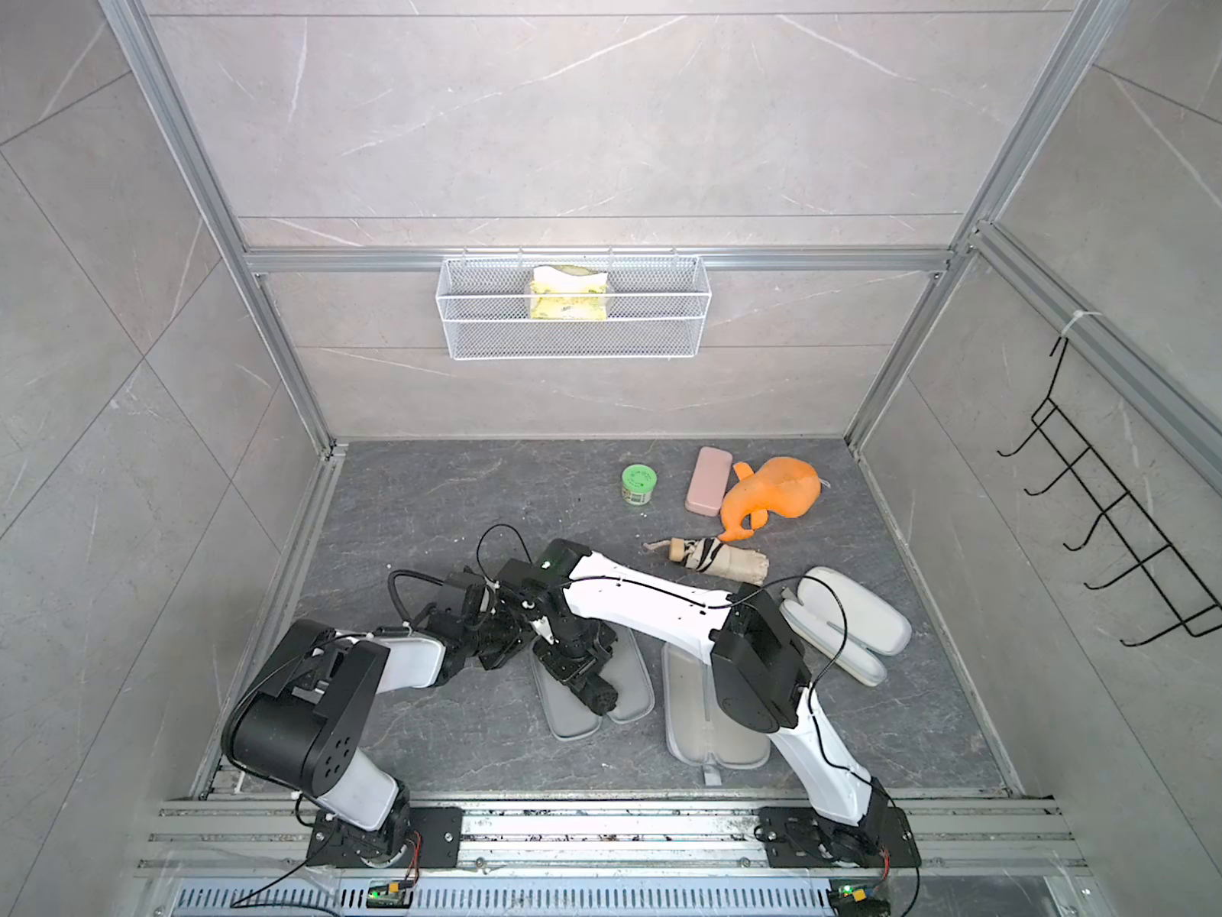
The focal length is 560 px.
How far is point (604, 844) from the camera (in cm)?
76.1
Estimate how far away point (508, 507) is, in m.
1.12
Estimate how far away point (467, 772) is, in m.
0.81
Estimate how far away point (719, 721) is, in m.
0.85
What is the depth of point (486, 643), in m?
0.81
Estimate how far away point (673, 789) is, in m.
0.80
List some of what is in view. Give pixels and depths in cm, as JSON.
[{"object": "orange watering can", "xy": [789, 486], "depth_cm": 105.6}, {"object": "slotted metal base rail", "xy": [473, 857], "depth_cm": 73.9}, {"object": "green lidded jar", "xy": [639, 480], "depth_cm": 110.2}]
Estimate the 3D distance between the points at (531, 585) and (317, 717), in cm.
25.6
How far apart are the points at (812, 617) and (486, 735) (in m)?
0.58
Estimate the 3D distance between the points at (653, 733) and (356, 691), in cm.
52.0
